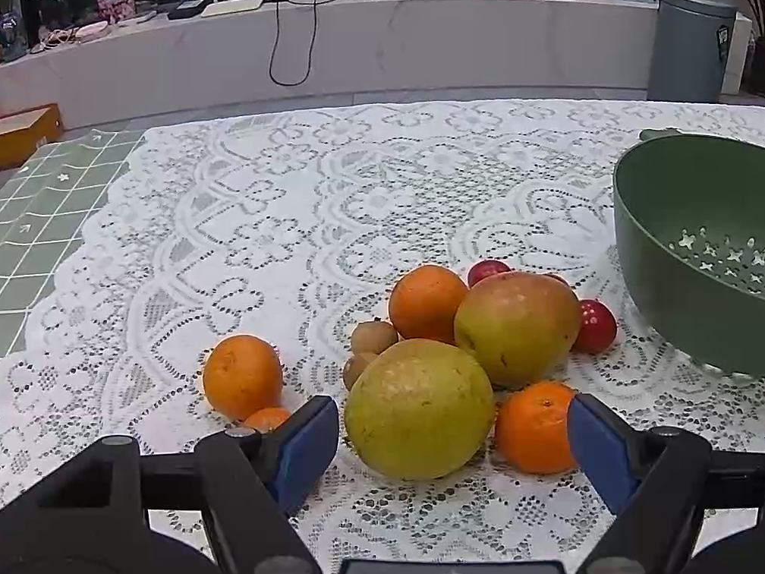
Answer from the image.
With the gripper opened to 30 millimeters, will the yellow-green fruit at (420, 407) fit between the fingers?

No

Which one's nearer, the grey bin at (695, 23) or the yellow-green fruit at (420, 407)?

The yellow-green fruit is closer to the camera.

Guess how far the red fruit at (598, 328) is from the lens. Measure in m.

0.325 meters.

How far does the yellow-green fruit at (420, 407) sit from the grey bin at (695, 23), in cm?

roughly 168.4 centimeters

